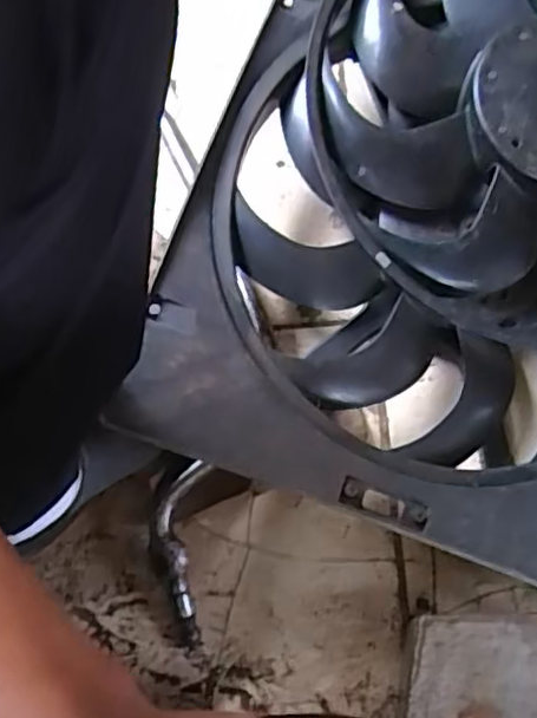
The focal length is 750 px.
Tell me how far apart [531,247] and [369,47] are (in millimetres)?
193

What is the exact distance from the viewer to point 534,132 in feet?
1.738

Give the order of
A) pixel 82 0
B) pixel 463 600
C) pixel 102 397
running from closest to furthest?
pixel 82 0 → pixel 102 397 → pixel 463 600

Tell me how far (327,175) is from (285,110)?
9.6 centimetres

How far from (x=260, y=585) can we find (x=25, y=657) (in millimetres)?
318

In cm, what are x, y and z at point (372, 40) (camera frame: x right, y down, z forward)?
(7.9, -23.8, 56.5)

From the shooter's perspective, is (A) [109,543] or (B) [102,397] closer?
(B) [102,397]

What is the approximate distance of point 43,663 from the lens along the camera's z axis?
0.953 ft

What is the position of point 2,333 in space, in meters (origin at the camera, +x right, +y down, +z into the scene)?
(-0.117, -0.011, 0.346)

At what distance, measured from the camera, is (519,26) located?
1.780ft

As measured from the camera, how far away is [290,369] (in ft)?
1.848

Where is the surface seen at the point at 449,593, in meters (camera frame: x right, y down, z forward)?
(0.142, 0.185, 0.570)

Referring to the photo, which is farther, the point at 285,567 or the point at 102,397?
the point at 285,567

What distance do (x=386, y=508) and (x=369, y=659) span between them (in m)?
0.136

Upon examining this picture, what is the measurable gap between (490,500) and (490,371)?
9.9 centimetres

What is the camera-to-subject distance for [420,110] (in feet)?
1.849

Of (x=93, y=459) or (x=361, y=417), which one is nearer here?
(x=93, y=459)

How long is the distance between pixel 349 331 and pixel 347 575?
19.5 cm

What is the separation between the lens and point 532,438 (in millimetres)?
596

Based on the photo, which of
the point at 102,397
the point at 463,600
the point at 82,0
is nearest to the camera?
the point at 82,0

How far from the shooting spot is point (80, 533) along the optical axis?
0.606 meters

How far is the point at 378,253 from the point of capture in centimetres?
52.1

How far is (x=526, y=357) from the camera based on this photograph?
23.57 inches
